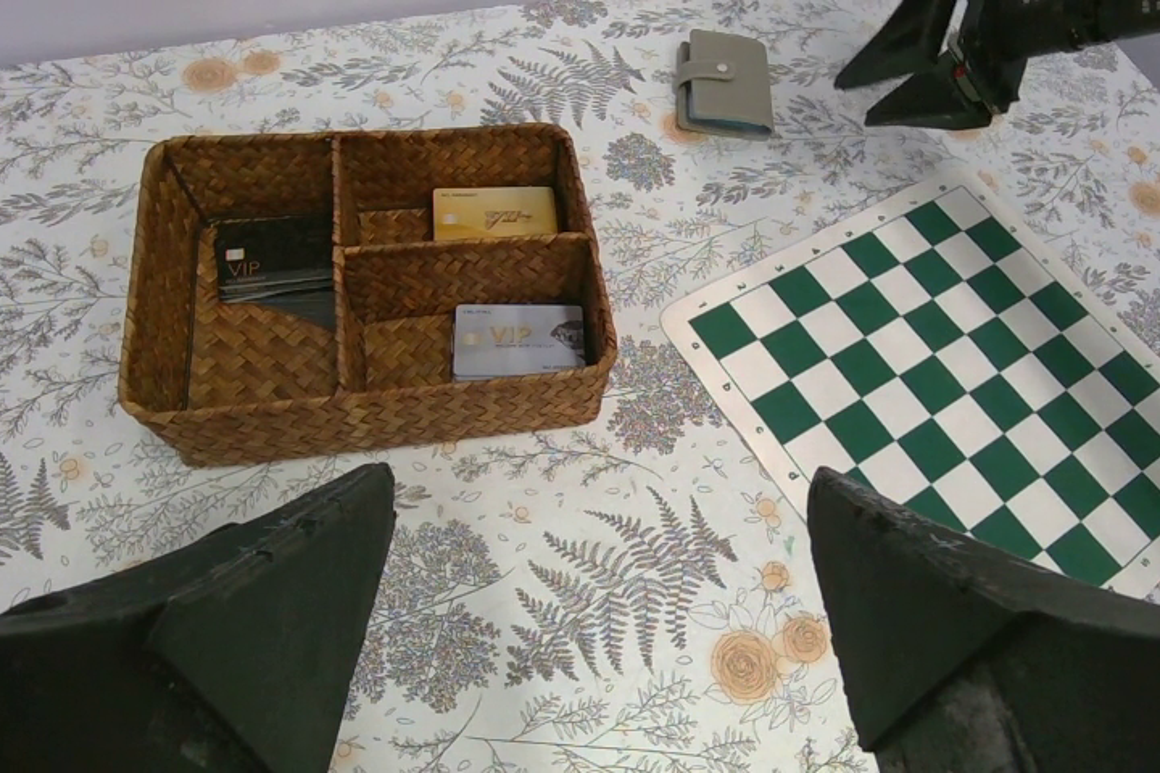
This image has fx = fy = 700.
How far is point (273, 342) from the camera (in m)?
0.452
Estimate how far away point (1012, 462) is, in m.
0.480
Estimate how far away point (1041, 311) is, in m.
0.544
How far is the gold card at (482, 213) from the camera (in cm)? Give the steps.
Real size ~ 8.5 cm
Opposite edges: (434, 215), (555, 210)
Apparent size = sqrt((555 - 434)**2 + (215 - 210)**2) = 121 px
Distance from the camera = focal length * real size / apparent size = 700 * 8.5 / 121 = 49.2 cm
